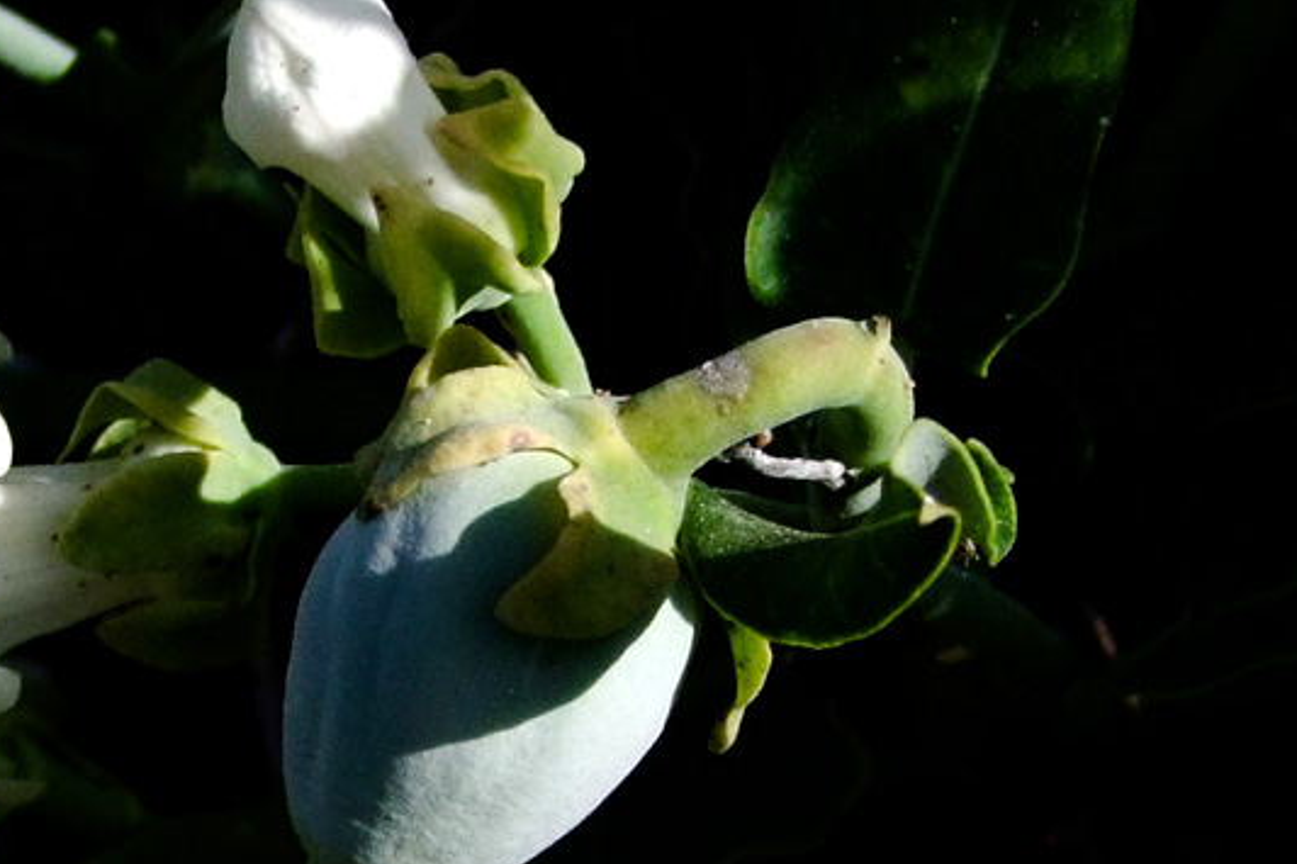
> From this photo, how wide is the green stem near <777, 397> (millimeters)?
around 4 mm
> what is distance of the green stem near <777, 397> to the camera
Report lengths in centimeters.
around 16.1 cm
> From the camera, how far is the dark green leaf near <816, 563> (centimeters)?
around 16.5 cm
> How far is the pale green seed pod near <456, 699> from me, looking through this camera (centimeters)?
around 16.3 cm
